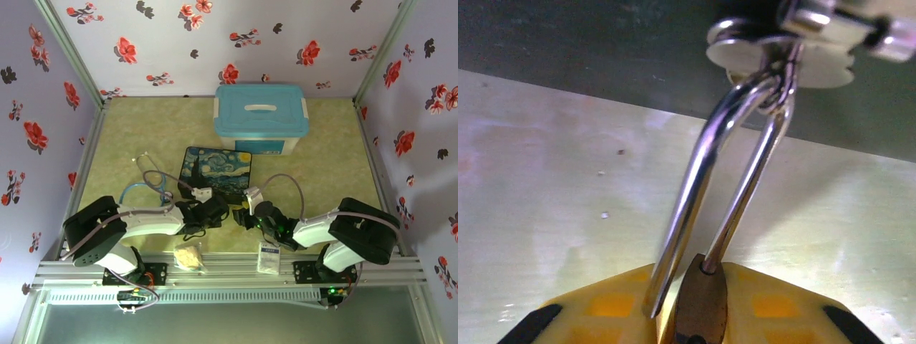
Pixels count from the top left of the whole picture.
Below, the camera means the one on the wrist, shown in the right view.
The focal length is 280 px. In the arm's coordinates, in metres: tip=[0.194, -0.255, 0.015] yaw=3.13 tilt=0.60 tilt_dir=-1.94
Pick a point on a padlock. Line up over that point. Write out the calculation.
Padlock: pixel (702, 302)
Where the gripper would land: (689, 260)
Gap right in the picture ≈ -0.001 m
Gap up in the picture ≈ -0.007 m
Picture right, in the arm's axes = (cos(yaw), sin(yaw)) = (cos(3.13), sin(3.13)) = (-1.000, 0.012)
Picture up, in the arm's axes = (-sin(yaw), cos(yaw)) = (-0.012, -1.000)
Move = gap right · picture right + gap up · picture up = -0.001 · (-1.000, 0.012) + (-0.007) · (-0.012, -1.000) = (0.001, 0.007) m
New position = tip + move = (0.194, -0.255) + (0.001, 0.007) = (0.195, -0.248) m
Distance to move = √(0.001² + 0.007²) = 0.007 m
Lined up before moving (within 0.02 m)? 0.007 < 0.02, so yes
